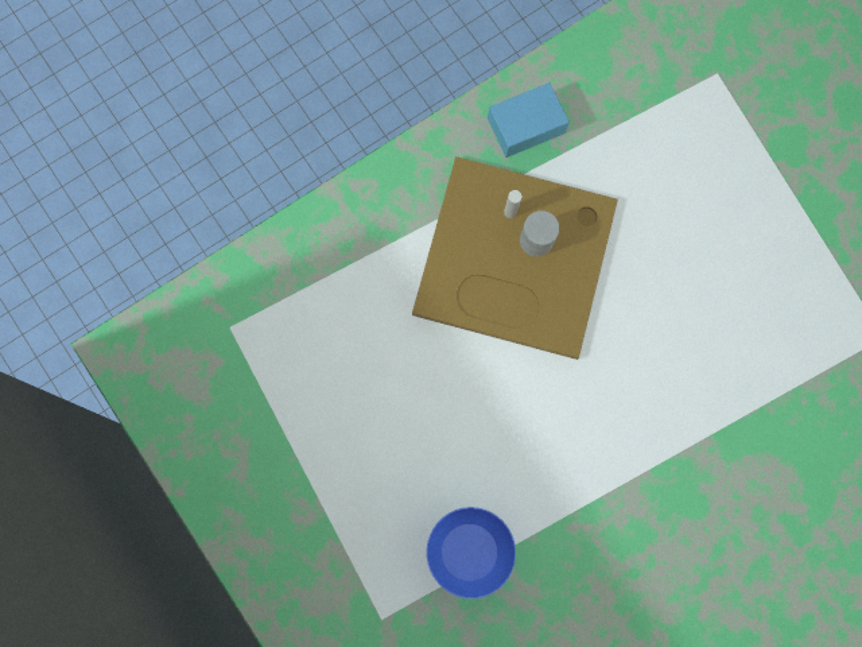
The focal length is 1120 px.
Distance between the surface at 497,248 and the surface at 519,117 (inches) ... 5.6 in
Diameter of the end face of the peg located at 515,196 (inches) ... 0.5 in
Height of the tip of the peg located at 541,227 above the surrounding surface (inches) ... 1.9 in
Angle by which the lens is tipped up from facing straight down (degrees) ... 11 deg
